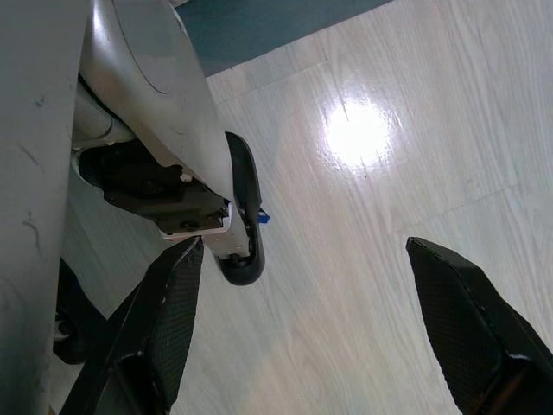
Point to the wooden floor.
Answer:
(371, 173)

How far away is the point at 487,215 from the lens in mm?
484

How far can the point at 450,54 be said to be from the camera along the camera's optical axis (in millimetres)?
456

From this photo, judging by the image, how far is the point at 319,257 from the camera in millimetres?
492

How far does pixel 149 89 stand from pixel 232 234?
209 millimetres

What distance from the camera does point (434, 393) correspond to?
20.45 inches

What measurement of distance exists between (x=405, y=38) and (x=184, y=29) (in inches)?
15.06

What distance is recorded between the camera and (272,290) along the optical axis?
0.495 metres

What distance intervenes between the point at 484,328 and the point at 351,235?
0.423 m

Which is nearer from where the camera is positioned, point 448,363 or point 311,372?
point 448,363

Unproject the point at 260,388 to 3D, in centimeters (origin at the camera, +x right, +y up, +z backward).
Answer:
(-2.4, -27.4, -51.7)

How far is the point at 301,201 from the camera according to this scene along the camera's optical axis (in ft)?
1.577

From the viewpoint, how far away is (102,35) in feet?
0.339

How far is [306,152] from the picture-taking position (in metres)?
0.471

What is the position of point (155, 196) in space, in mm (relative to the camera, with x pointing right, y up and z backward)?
(-70, 4, -203)

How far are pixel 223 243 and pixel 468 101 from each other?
0.374m

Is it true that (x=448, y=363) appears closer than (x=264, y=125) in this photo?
Yes

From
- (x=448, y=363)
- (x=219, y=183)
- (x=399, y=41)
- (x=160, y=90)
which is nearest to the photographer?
(x=448, y=363)
